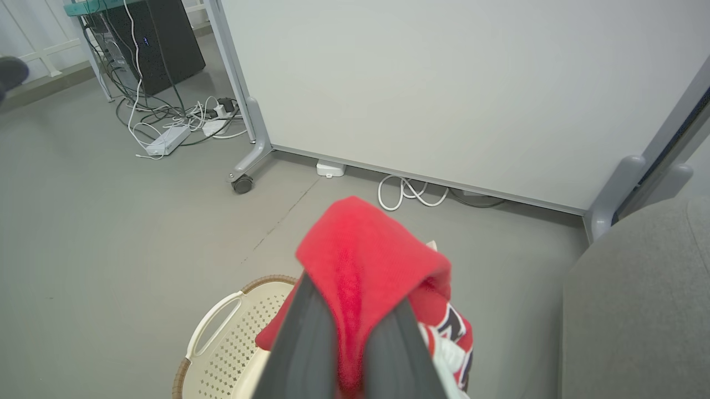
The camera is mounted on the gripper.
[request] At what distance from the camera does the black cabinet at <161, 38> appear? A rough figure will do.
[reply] About 62 in
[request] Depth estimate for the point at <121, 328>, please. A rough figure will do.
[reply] About 22 in
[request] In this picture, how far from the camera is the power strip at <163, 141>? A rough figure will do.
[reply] About 44 in
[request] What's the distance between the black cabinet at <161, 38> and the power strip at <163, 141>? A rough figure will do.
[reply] About 36 in
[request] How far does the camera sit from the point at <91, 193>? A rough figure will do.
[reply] About 37 in
